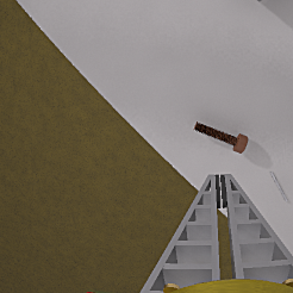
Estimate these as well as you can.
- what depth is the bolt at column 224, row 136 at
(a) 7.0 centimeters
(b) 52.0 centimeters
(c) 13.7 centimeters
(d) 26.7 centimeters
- d
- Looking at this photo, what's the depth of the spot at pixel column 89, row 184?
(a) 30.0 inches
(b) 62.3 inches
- b
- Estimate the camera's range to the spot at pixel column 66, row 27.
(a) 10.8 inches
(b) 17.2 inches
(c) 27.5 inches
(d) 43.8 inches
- a
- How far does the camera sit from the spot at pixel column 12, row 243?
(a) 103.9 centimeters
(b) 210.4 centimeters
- b
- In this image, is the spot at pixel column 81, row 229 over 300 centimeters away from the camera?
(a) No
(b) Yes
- a
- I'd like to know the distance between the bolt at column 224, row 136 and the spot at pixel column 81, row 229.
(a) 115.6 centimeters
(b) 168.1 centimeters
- b
